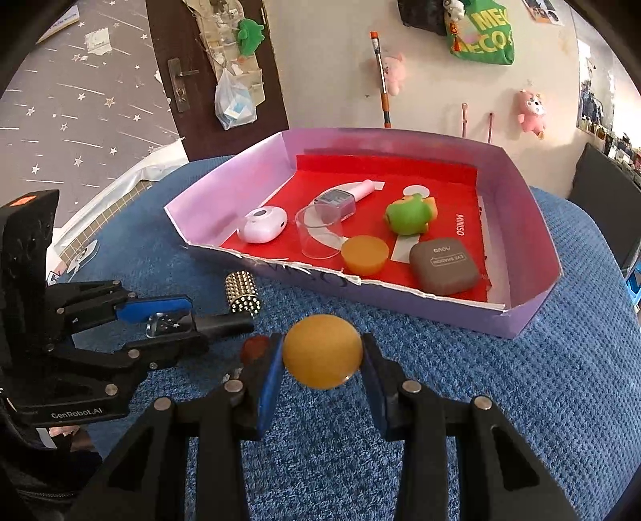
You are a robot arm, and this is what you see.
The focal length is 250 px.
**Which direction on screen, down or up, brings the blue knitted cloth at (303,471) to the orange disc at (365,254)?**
up

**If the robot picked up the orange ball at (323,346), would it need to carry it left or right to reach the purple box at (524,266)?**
right

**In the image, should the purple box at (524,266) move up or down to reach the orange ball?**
down

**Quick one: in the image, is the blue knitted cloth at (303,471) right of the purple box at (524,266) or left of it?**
left

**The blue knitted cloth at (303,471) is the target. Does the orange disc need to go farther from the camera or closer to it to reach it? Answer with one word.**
closer

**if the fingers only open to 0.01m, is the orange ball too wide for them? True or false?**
true

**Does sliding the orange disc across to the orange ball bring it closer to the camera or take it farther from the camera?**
closer

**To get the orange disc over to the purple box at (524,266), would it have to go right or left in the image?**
right

